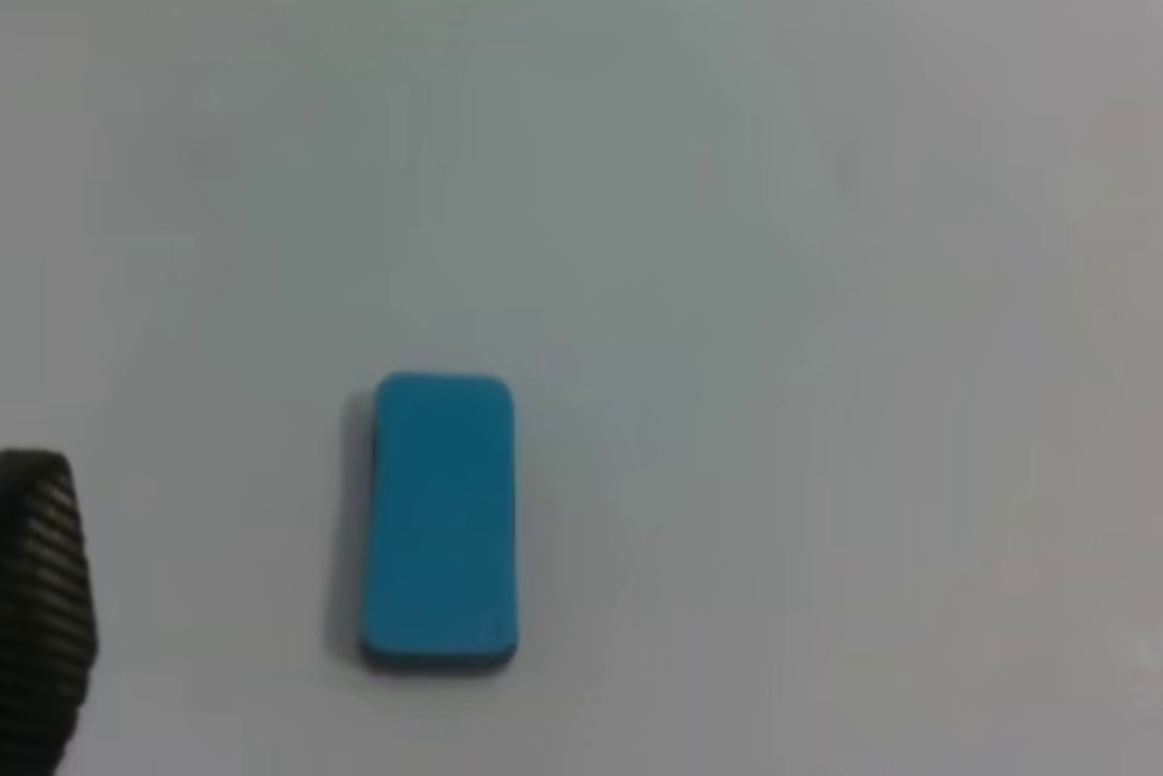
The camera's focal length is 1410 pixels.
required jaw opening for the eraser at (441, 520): 0.05 metres.
